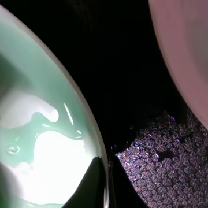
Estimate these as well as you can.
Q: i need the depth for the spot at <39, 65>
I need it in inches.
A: roughly 3.3 in
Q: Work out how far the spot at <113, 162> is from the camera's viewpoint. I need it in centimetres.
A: roughly 8.3 cm
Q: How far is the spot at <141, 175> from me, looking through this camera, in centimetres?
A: roughly 11.1 cm
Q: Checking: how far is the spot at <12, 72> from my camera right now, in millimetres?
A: roughly 87 mm
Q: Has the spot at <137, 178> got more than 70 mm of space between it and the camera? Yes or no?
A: yes
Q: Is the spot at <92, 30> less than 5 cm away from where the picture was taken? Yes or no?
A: no
